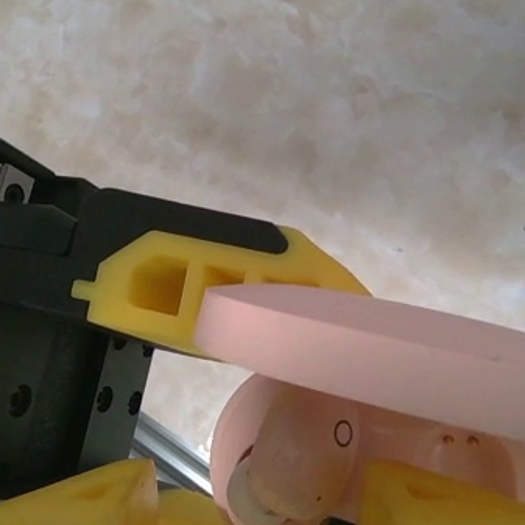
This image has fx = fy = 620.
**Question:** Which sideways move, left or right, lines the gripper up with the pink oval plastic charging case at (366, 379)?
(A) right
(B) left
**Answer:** A

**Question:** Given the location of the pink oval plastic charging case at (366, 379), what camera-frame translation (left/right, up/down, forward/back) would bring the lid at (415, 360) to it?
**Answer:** 0.5 centimetres left, 0.2 centimetres down, 0.1 centimetres forward

